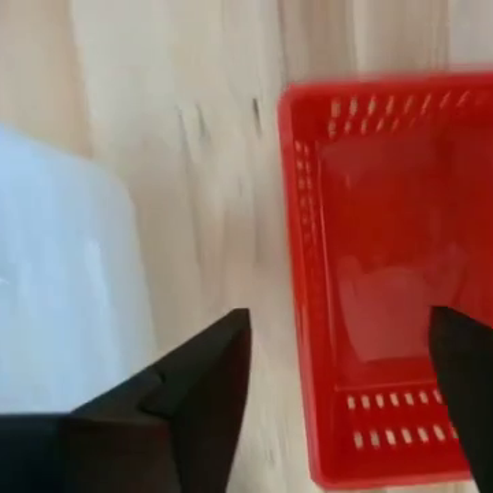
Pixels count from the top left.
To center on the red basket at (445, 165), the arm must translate right.
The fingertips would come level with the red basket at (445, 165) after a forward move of 12.1 centimetres.
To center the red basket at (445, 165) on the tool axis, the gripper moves 6.1 centimetres to the right and 2.1 centimetres up.
